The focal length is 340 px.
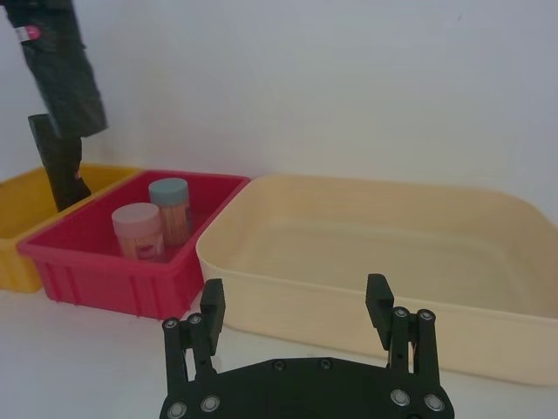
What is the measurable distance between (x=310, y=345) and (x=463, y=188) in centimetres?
29.4

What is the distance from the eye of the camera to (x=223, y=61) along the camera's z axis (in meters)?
0.462

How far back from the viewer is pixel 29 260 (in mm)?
356

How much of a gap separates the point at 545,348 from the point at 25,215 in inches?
25.67

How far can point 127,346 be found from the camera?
1.045 ft

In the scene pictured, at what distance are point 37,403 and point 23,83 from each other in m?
0.497

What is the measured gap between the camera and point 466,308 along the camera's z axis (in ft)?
0.794

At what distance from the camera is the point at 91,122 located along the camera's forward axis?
368mm

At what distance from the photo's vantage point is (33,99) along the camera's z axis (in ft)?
1.807

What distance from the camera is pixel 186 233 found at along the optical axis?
46.0 centimetres

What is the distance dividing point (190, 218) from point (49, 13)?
26.3 cm

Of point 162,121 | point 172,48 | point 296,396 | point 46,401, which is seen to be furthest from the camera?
point 162,121

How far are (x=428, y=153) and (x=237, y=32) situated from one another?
0.294m

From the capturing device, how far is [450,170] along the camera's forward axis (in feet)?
1.479

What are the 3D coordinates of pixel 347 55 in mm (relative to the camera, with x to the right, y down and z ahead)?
(82, -189, 418)

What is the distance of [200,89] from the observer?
0.488 metres

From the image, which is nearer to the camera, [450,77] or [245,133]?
[450,77]

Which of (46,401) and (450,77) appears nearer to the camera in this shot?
(46,401)

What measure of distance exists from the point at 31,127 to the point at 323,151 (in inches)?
15.53

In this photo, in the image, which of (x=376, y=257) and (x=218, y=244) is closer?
(x=218, y=244)

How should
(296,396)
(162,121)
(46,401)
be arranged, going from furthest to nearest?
(162,121) > (46,401) > (296,396)

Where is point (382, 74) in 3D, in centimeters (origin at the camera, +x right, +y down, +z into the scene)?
(12.5, -16.6, 41.8)

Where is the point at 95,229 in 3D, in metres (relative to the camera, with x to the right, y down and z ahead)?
(-0.234, 0.024, 0.431)
